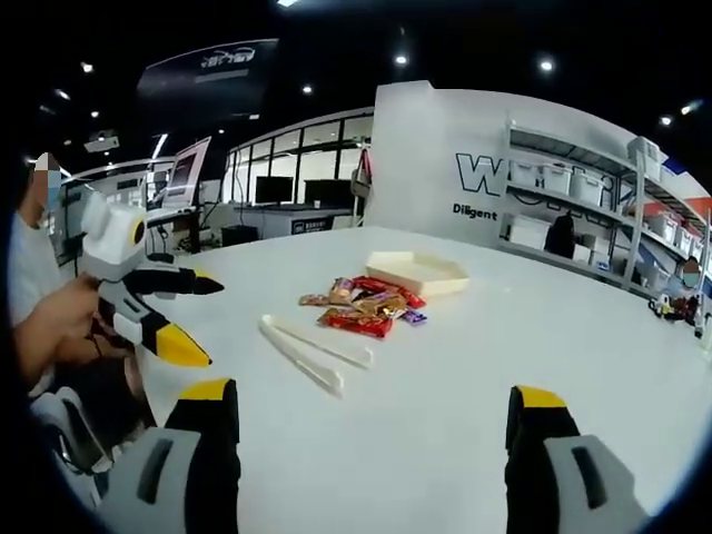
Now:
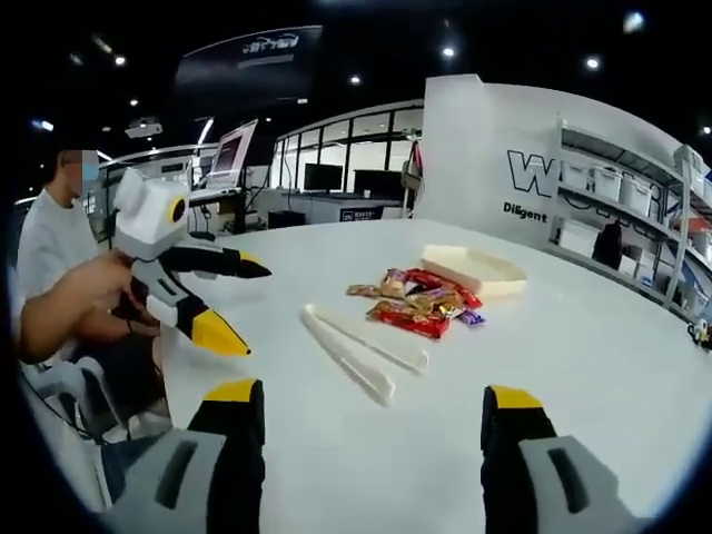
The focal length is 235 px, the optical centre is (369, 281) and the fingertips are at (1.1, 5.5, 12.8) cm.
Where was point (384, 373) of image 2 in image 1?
[335, 370]
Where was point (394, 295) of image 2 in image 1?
[341, 302]
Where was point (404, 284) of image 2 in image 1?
[350, 291]
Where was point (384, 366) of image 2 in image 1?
[336, 364]
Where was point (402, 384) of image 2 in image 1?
[351, 379]
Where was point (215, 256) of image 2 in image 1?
[172, 276]
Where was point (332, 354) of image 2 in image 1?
[288, 357]
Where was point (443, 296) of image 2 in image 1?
[386, 299]
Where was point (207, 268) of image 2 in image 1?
[166, 289]
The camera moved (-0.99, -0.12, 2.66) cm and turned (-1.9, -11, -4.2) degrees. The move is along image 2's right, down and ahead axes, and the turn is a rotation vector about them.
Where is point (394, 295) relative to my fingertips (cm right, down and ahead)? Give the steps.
Same point in image 1: (341, 302)
Lens distortion: small
With the camera's turn undone = (341, 302) rotated by (1.9, 11, 4.2) degrees = (385, 294)
Parallax in x = 385 - 394 = -9 px, too small to triangulate
Depth ≈ 30.2 cm
Right of the camera = (x - centre x) × depth / focal length = (394 - 369) × 30.2 / 235 = 3.2 cm
Down from the camera = (y - centre y) × depth / focal length = (295 - 281) × 30.2 / 235 = 1.8 cm
Offset = (right, down, depth) - fingertips = (3.2, 1.8, 30.2) - (1.1, 5.5, 12.8) = (2.1, -3.7, 17.4) cm
Would closing now pinch that exact spot? no
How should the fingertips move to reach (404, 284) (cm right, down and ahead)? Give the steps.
Same point in image 1: (350, 291)
Lens distortion: small
With the camera's turn undone = (350, 291) rotated by (1.9, 11, 4.2) degrees = (395, 283)
Parallax in x = 395 - 404 = -9 px, too small to triangulate
Depth ≈ 32.2 cm
Right of the camera = (x - centre x) × depth / focal length = (404 - 369) × 32.2 / 235 = 4.8 cm
Down from the camera = (y - centre y) × depth / focal length = (284 - 281) × 32.2 / 235 = 0.4 cm
Offset = (right, down, depth) - fingertips = (4.8, 0.4, 32.2) - (1.1, 5.5, 12.8) = (3.7, -5.1, 19.4) cm
Would closing now pinch that exact spot? no
